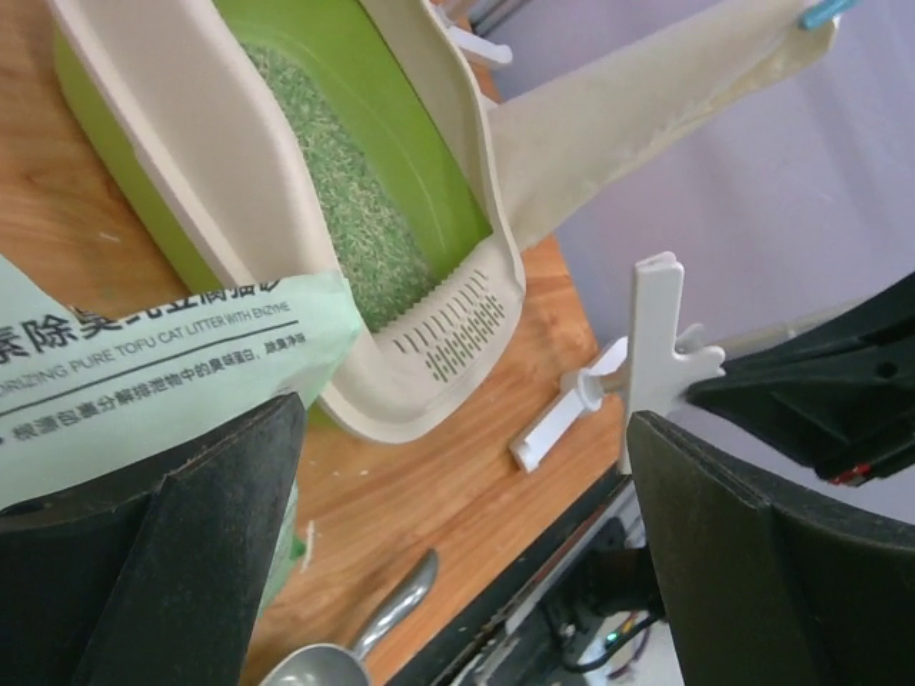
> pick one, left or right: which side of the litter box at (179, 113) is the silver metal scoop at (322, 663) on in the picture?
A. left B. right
B
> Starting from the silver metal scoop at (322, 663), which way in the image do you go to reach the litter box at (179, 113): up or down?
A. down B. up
B
